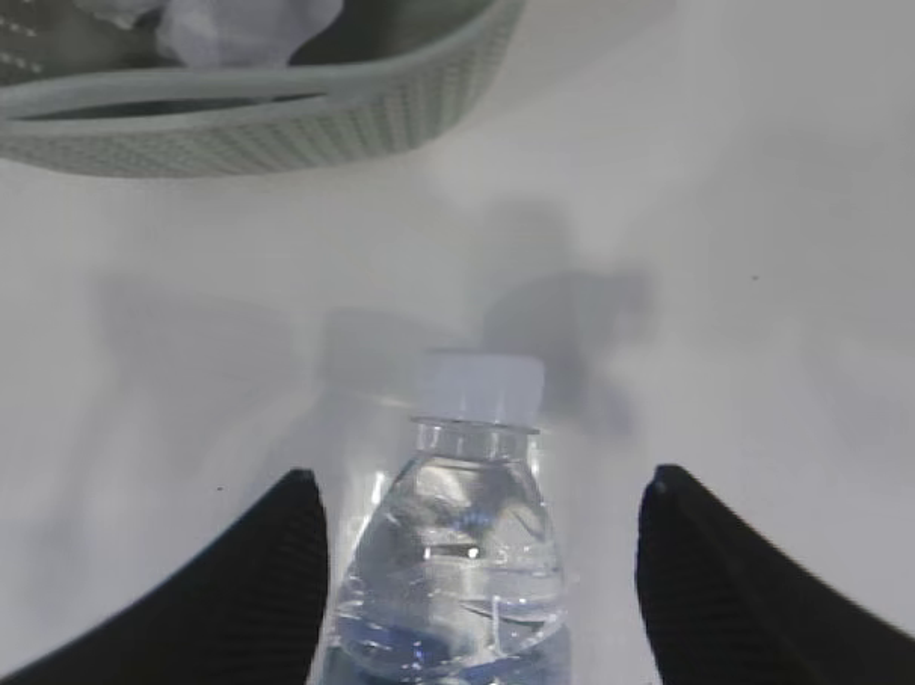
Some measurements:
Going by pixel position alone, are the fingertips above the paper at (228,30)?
no
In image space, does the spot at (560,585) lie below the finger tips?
yes
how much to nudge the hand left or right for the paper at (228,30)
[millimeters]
left by 59 mm
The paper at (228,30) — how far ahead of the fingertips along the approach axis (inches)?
approximately 3.9 in
